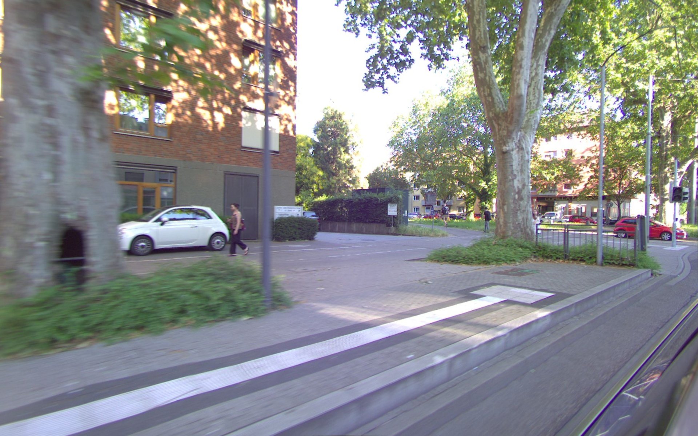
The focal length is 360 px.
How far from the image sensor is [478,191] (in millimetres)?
50250

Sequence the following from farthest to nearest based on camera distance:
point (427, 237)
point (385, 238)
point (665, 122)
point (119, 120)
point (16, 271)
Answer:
point (665, 122) → point (427, 237) → point (385, 238) → point (119, 120) → point (16, 271)

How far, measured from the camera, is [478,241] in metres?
10.2

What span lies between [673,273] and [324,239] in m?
12.2

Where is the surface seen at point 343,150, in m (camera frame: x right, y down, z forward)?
(-0.13, -7.72, 45.57)

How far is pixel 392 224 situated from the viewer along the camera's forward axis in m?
23.5

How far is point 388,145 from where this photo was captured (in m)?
55.7

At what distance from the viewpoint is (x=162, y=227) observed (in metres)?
11.1

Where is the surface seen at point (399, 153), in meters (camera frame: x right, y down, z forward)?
(8.64, -9.15, 56.48)

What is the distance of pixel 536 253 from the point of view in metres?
9.70

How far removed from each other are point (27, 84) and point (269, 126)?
91.7 inches

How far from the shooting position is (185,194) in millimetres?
15123

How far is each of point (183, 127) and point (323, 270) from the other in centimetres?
1013

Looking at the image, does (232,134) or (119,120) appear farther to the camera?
(232,134)

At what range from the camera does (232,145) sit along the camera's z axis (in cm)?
1646

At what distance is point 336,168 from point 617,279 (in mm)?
41547

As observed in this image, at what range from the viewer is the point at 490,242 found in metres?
9.89

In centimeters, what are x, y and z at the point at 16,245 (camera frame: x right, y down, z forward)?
(-302, 28, 332)

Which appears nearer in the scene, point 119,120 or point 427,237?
point 119,120

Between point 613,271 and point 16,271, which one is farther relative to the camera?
point 613,271

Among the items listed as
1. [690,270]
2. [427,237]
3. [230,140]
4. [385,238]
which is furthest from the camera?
[427,237]

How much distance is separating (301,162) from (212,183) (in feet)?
90.7

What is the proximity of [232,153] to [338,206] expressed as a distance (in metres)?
12.5
